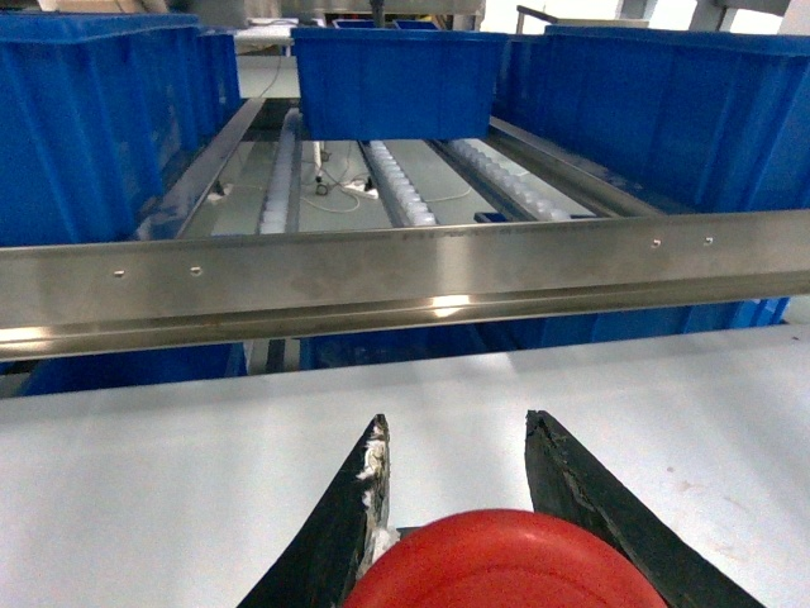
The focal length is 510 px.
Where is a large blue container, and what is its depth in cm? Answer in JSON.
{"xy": [96, 113], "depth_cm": 37.0}
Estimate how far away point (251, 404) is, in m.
0.493
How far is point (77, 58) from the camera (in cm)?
34.2
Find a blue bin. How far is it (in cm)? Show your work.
Pixel: (372, 82)
Edge pixels: (301, 84), (494, 84)
Apparent size = 494 − 301 = 193 px
Physical size ≈ 31.8 cm
Depth = focal length × physical size ÷ apparent size = 510 × 31.8 ÷ 193 = 84.0 cm
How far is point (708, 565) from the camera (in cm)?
6.3
